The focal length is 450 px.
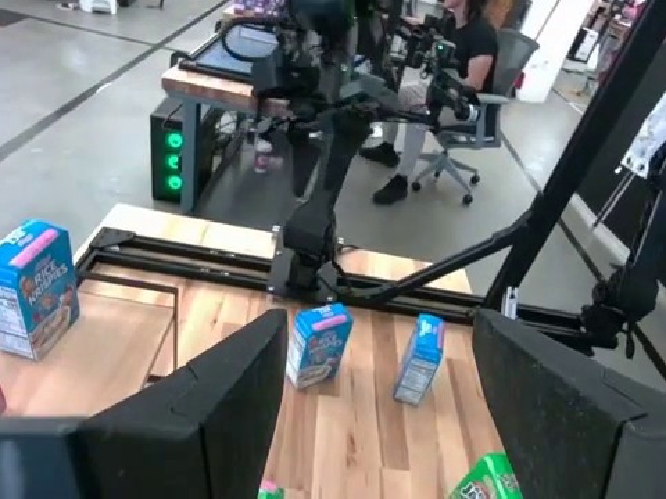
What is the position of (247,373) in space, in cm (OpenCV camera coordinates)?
(-1.4, 2.1, 7.5)

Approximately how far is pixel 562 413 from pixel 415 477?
0.606 metres

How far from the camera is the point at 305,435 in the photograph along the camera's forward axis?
617 mm

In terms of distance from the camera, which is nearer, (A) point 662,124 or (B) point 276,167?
(B) point 276,167

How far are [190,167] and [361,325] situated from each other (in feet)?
4.318

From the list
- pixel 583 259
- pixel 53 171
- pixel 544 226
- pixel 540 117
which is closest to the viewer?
pixel 544 226

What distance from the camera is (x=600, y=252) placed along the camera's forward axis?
3.065 meters

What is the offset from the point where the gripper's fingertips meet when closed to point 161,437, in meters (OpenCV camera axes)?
(-0.032, 0.000, -0.060)

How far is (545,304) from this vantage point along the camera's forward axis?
2.445m

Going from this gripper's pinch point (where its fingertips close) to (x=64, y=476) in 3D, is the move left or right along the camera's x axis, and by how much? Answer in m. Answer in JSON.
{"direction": "left", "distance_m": 0.035}

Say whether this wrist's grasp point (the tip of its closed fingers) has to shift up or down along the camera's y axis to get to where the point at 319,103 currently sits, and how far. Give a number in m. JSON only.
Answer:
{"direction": "up", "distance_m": 0.175}

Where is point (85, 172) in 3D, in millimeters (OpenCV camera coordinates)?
(-1386, -431, 2543)

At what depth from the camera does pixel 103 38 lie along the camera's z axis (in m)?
4.405

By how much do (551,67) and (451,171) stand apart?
8.332ft

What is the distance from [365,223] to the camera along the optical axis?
2703 mm

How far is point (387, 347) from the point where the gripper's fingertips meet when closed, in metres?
0.694

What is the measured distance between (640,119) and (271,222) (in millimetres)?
2910

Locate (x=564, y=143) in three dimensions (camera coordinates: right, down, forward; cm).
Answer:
(241.5, -110.8, 460.9)

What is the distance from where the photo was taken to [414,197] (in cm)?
310.7

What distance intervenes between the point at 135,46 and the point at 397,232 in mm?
3436

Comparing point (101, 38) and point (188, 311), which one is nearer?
point (188, 311)

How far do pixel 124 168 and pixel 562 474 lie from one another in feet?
9.586

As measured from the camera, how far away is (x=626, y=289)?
2.698ft

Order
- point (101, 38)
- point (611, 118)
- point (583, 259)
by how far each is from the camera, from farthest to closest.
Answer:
point (101, 38) > point (583, 259) > point (611, 118)

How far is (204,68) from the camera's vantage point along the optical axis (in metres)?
1.781

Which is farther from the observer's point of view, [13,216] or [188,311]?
[13,216]

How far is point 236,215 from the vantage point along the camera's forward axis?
7.355 feet
